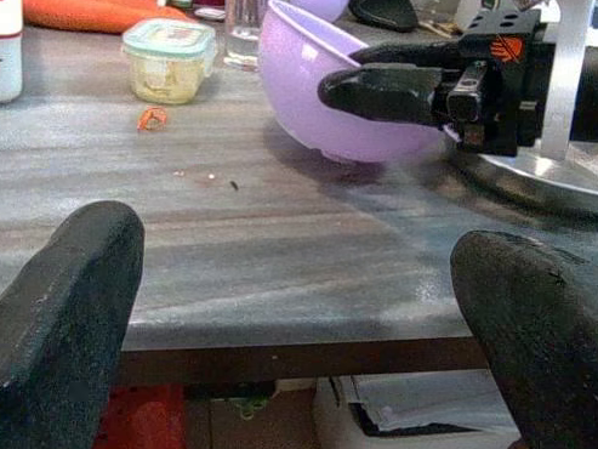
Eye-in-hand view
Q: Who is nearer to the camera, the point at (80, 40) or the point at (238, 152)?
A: the point at (238, 152)
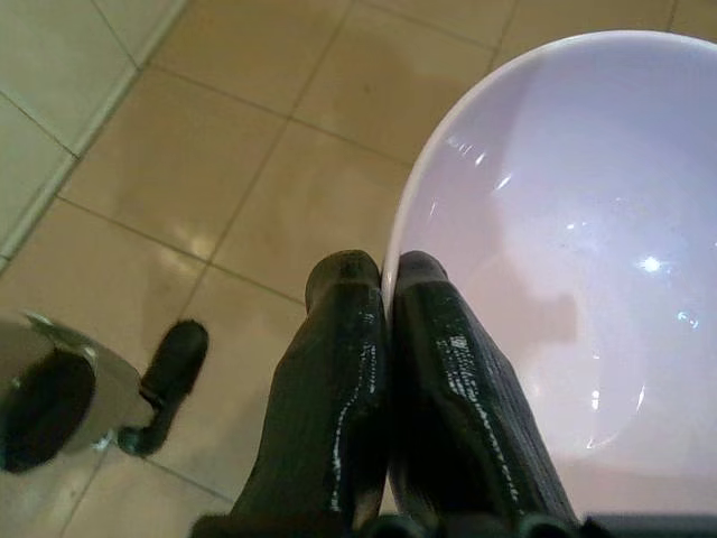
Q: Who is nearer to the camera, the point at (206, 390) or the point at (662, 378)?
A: the point at (662, 378)
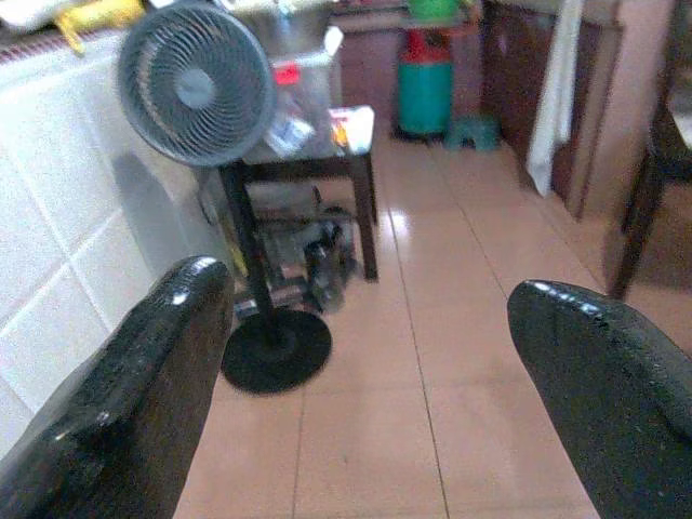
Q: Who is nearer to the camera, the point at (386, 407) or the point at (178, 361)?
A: the point at (178, 361)
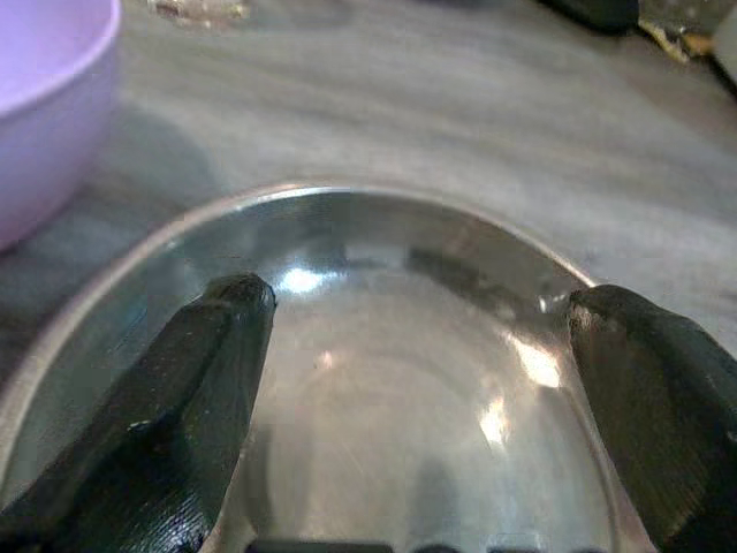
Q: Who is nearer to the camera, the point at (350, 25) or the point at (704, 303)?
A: the point at (704, 303)
